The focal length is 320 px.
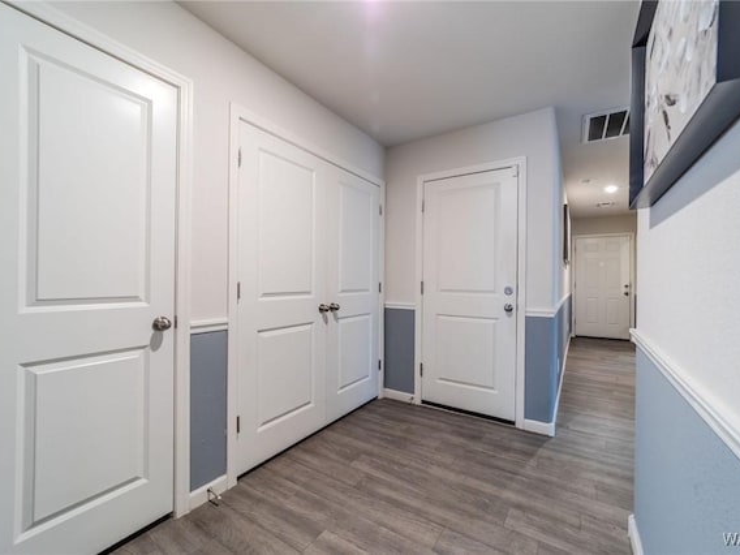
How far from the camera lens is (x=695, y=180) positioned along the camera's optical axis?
718 millimetres

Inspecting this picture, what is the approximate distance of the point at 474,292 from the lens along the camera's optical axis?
2.64 m

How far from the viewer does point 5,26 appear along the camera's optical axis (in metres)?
1.10

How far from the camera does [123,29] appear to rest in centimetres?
136

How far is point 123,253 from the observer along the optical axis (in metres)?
1.38

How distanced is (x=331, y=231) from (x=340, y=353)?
968 millimetres

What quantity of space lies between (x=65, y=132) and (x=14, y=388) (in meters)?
0.93

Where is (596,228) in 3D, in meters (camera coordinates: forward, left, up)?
(6.10, -4.41, 0.96)

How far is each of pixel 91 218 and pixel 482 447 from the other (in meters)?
2.46

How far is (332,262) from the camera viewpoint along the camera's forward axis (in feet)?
8.08

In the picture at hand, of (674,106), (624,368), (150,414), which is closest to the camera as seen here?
(674,106)

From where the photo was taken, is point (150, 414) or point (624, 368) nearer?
point (150, 414)

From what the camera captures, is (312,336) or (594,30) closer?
(594,30)

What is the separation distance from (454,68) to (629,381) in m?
3.74

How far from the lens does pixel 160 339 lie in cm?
149

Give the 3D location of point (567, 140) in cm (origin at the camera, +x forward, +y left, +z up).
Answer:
(291, -183, 128)

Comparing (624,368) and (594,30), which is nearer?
(594,30)

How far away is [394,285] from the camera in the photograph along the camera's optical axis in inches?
120

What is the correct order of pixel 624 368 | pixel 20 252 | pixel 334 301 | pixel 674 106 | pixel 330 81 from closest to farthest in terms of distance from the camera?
1. pixel 674 106
2. pixel 20 252
3. pixel 330 81
4. pixel 334 301
5. pixel 624 368

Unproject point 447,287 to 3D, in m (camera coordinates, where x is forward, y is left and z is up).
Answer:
(2.77, -0.68, -0.08)

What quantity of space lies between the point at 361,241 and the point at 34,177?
6.39 feet

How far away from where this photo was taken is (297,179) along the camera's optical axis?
2.16 meters

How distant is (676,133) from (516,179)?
1.86 metres
